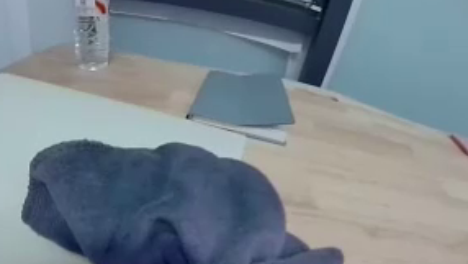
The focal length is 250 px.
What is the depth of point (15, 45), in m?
0.64
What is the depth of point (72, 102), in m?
0.23
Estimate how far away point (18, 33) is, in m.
0.62
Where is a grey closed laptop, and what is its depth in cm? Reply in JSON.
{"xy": [243, 100], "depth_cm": 39.4}
